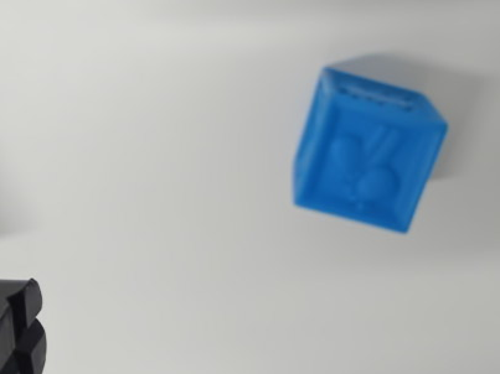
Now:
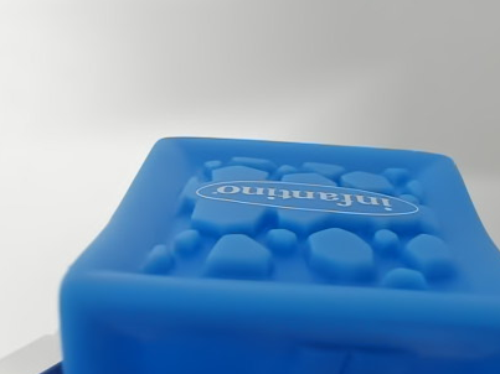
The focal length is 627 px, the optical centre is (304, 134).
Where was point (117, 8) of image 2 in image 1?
[217, 31]
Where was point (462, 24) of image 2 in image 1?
[418, 70]
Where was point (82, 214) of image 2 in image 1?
[171, 152]
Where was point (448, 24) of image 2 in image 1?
[411, 69]
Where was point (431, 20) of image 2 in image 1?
[401, 65]
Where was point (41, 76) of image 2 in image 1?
[163, 64]
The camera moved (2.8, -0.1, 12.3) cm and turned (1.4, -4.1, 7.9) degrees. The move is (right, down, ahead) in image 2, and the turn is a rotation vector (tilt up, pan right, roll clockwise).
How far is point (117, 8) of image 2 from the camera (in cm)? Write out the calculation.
Same point in image 1: (217, 31)
Lens distortion: small
With the camera's turn undone = (217, 31) rotated by (-1.4, 4.1, -7.9) degrees = (250, 57)
Shift in x = 250 - 117 = 133 px
Pixels from centre = 250 - 304 = -54 px
Depth = (focal length * move right - pixels from centre * move ahead) / shift = (627 * 2.8 - (-54) * 12.3) / 133 = (1755.6 - (-664.2)) / 133 = 2419.8 / 133 = 18.2 cm
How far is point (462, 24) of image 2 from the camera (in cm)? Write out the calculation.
Same point in image 1: (418, 70)
Lens distortion: small
With the camera's turn undone = (418, 70) rotated by (-1.4, 4.1, -7.9) degrees = (456, 66)
Shift in y = 66 - 24 = 42 px
Pixels from centre = 66 - 134 = -68 px
Depth = (focal length * move down - pixels from centre * move ahead) / shift = (627 * (-0.1) - (-68) * 12.3) / 42 = (-62.7 - (-836.4)) / 42 = 773.7 / 42 = 18.4 cm
